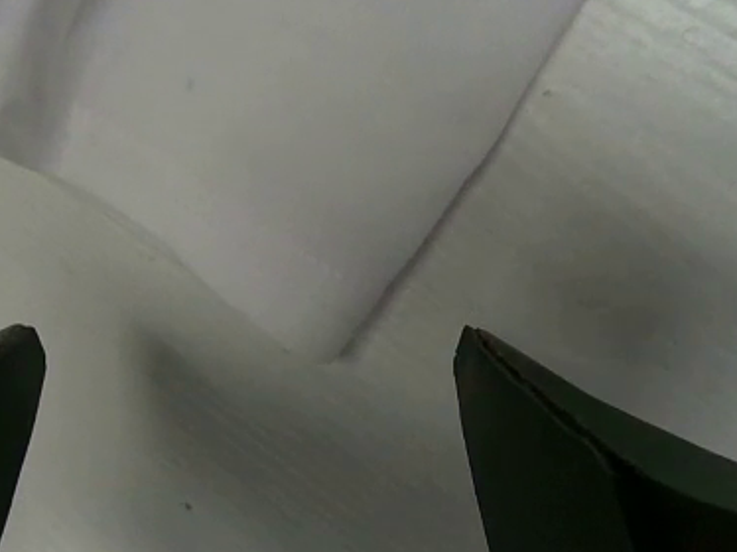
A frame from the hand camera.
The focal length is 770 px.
Who is nearer to the camera, the spot at column 278, row 172 or the spot at column 507, row 464? Answer in a sentence. Between the spot at column 278, row 172 and the spot at column 507, row 464, the one closer to the camera is the spot at column 507, row 464.
Now find how far the spot at column 138, row 357 is from the spot at column 278, row 172. (in cm) Roughly is fine. Answer in a sentence. A string stretched from the spot at column 278, row 172 to the spot at column 138, row 357 would measure 6cm.
Need depth of the spot at column 647, row 168 from the camera. (in cm) Roughly is fine. Answer in a sentence. The range from the camera to the spot at column 647, row 168 is 14cm.
Tell me by how much the spot at column 134, row 537 is farther from the camera than the spot at column 420, row 14. (in cm) Roughly is fine. Answer in a sentence. The distance from the camera to the spot at column 134, row 537 minus the distance to the spot at column 420, row 14 comes out to 5cm.
